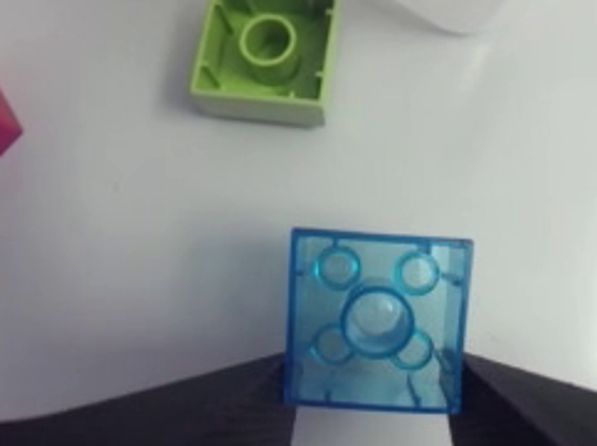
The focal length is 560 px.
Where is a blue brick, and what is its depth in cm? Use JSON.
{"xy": [381, 319], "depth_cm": 9.5}
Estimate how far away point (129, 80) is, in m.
0.143
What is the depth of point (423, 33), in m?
0.149
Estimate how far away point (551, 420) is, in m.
0.060
